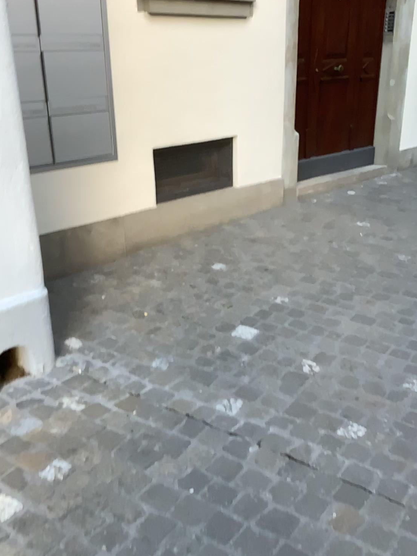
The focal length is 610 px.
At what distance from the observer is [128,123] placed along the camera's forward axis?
363 cm

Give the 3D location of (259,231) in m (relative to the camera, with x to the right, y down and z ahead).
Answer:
(0.36, -0.33, 4.30)

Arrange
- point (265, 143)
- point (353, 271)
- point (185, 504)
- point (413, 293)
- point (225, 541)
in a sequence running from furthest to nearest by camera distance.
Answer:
point (265, 143) > point (353, 271) > point (413, 293) > point (185, 504) > point (225, 541)

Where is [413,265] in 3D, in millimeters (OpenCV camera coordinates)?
(1236, -75, 3659)

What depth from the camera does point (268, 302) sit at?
318 centimetres

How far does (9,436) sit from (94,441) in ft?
1.03

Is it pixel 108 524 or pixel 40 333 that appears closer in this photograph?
pixel 108 524

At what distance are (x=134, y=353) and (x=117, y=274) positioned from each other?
95cm

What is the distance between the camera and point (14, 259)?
92.4 inches

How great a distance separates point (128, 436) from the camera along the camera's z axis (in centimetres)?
214

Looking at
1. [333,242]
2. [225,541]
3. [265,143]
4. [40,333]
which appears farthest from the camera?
[265,143]

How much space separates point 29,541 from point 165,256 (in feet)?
7.64

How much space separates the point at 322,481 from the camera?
190 centimetres

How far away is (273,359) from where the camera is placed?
2.65 metres

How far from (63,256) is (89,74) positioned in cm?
102

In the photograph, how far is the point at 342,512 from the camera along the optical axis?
177 cm

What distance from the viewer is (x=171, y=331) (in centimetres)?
291

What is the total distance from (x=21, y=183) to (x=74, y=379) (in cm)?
82

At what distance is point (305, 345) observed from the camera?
2.75m

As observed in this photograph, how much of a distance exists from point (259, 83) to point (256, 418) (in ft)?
9.50

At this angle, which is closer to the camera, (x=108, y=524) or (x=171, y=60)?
(x=108, y=524)

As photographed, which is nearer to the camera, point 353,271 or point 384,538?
point 384,538

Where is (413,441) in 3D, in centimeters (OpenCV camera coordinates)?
(71, 57, 209)
